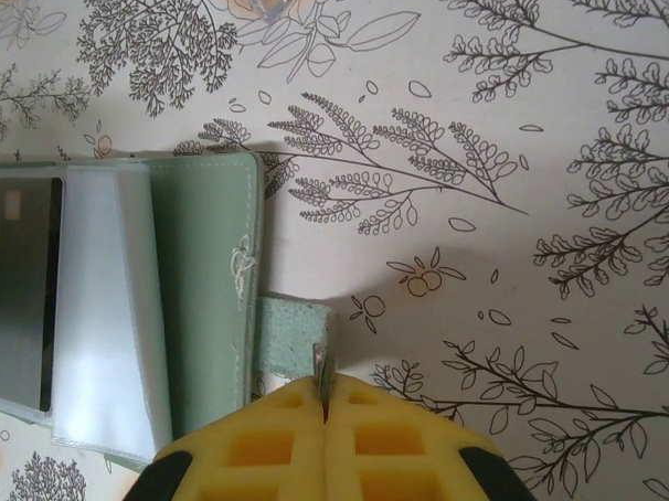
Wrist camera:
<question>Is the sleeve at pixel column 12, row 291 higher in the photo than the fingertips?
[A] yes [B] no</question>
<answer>A</answer>
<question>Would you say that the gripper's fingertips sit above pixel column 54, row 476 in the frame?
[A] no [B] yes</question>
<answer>B</answer>
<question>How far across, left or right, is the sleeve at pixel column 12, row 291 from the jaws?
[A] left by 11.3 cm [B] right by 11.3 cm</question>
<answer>A</answer>
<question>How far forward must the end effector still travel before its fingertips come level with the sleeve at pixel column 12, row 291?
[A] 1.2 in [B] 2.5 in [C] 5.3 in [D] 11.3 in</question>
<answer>B</answer>
